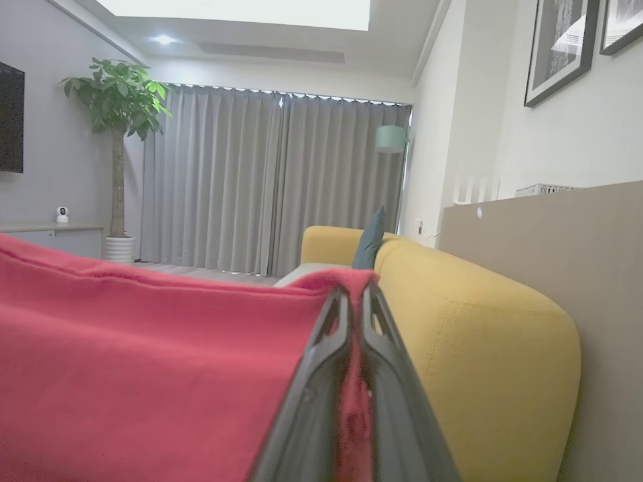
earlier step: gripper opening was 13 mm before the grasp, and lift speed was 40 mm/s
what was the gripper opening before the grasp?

the gripper opening was 13 mm.

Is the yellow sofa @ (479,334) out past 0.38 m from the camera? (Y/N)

Y.

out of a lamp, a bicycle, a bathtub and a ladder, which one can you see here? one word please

lamp

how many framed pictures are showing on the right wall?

two of them

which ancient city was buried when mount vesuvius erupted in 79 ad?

pompeii was buried by that eruption, along with nearby herculaneum.

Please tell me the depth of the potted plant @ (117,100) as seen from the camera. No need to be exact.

3.2 m.

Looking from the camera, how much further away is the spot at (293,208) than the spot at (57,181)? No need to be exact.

1.0 m.

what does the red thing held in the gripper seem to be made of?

it looks like soft fabric.

